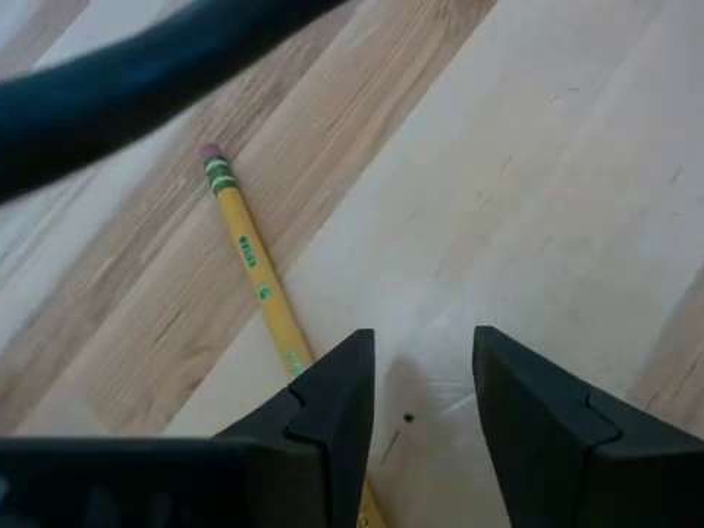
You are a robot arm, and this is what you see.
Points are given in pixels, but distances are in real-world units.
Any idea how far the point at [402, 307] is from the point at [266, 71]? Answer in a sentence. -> It comes to 10.3cm.
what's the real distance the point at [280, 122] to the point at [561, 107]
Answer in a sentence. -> They're about 8.9cm apart.
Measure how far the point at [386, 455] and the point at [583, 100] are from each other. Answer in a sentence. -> My estimate is 10.9cm.
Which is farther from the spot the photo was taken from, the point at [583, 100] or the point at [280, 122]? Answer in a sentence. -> The point at [280, 122] is the more distant one.
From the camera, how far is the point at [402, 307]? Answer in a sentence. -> Its depth is about 12.6cm.
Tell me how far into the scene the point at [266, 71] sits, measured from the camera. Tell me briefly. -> About 17.3cm from the camera.
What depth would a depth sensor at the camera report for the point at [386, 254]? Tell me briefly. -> Depth: 13.3cm.
